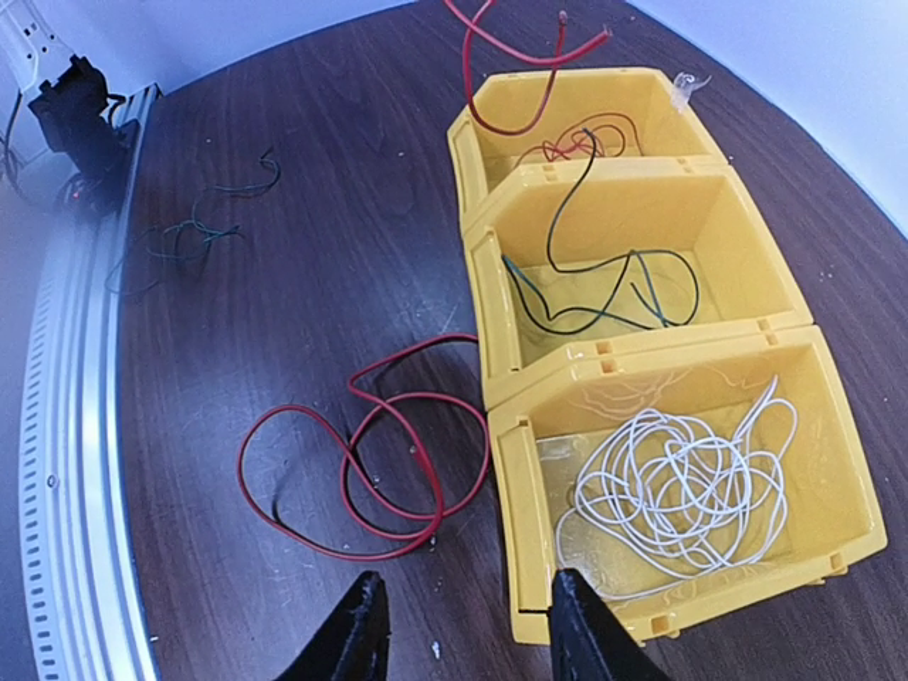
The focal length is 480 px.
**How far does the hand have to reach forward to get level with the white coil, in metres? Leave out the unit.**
0.12

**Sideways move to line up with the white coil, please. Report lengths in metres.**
right: 0.11

